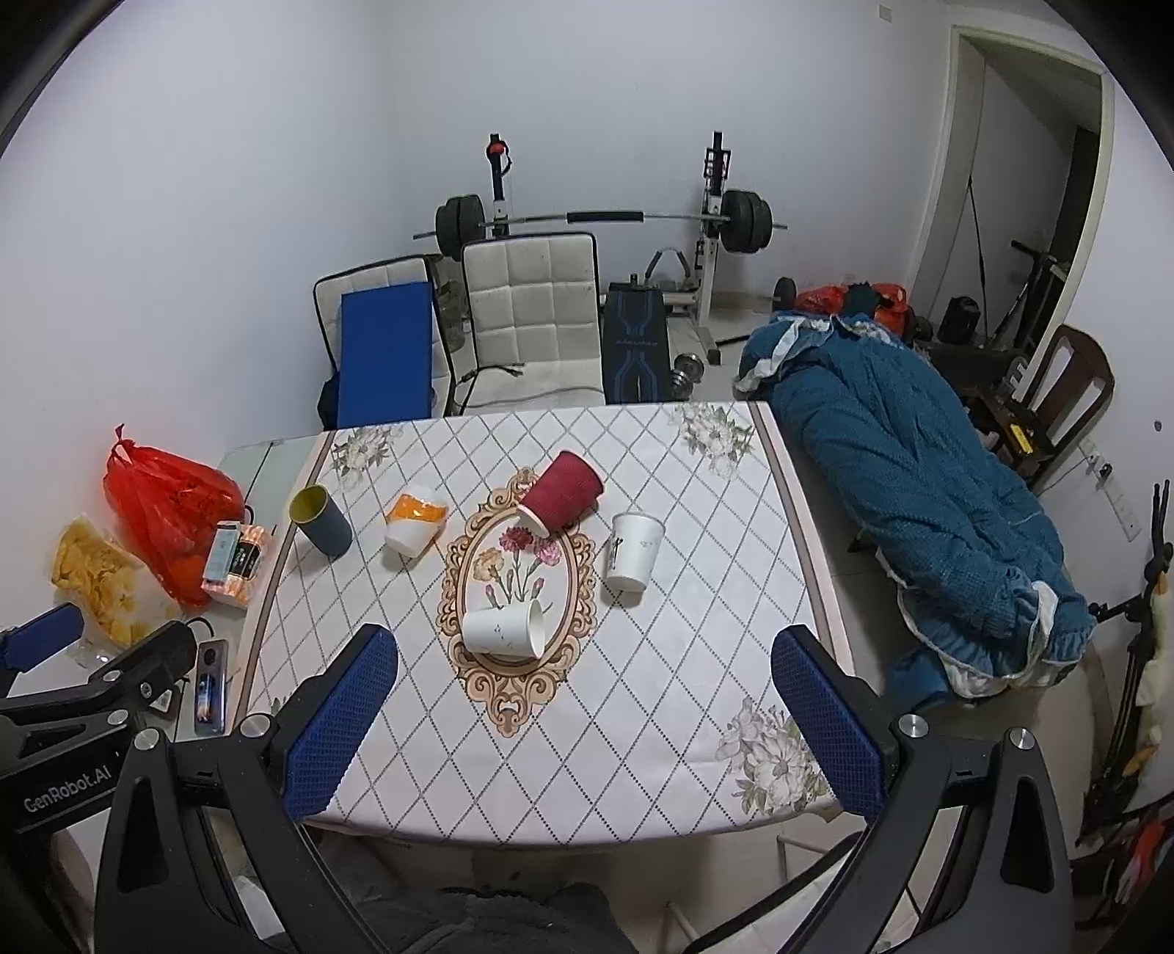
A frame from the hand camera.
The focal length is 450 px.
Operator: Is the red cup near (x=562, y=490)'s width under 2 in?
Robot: no
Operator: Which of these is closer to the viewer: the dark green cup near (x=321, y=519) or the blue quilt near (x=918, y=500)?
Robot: the dark green cup
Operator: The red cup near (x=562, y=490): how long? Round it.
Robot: 5 in
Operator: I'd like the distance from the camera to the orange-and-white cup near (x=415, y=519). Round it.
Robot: 24 in
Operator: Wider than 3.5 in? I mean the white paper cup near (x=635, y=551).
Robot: no
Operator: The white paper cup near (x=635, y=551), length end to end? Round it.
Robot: 4 in
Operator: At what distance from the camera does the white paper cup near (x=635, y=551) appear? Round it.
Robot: 23 in
